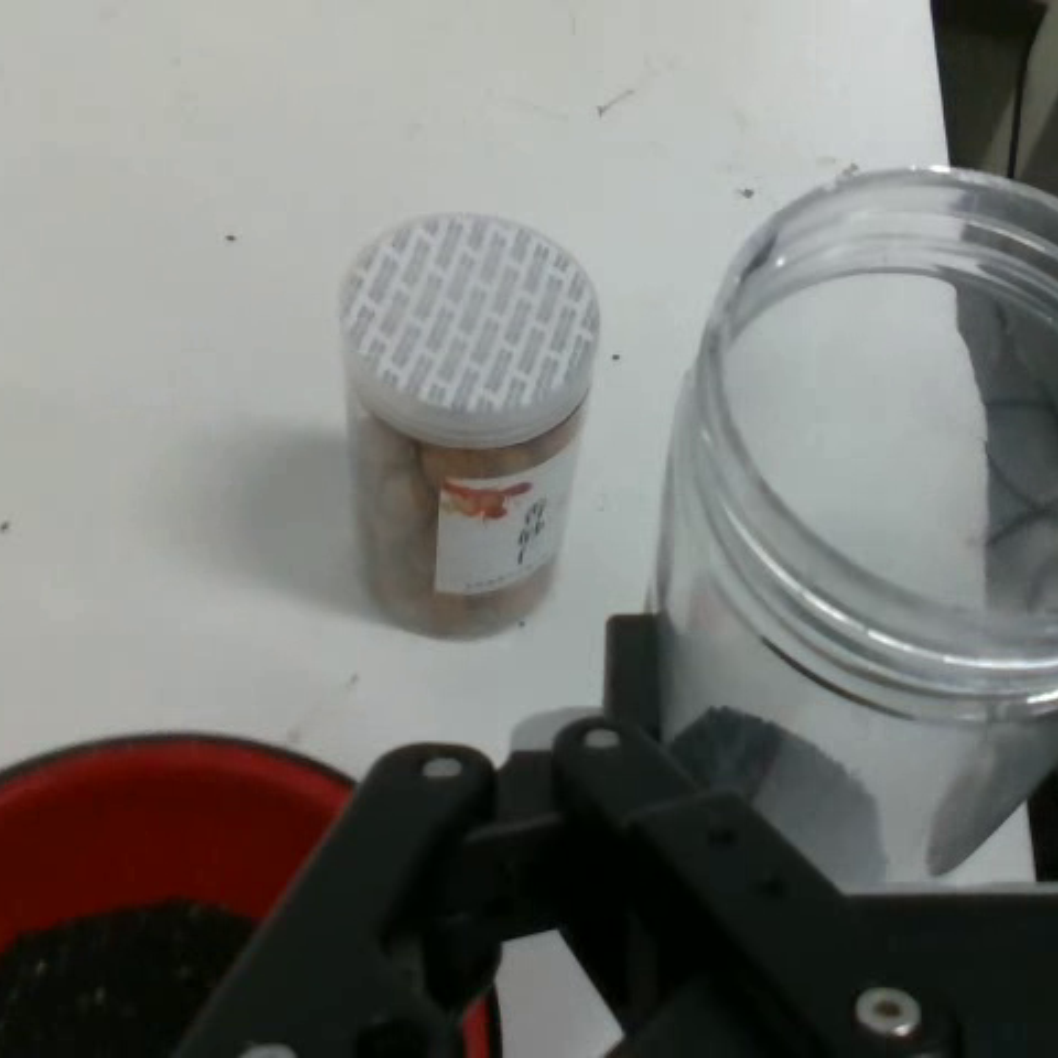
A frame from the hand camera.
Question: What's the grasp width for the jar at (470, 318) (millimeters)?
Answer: About 59 mm across.

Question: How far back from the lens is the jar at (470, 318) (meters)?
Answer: I'd estimate 0.329 m.

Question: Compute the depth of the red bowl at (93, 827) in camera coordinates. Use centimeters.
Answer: Roughly 32.6 cm.

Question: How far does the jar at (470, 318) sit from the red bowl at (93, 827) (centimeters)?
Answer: My estimate is 15.4 cm.

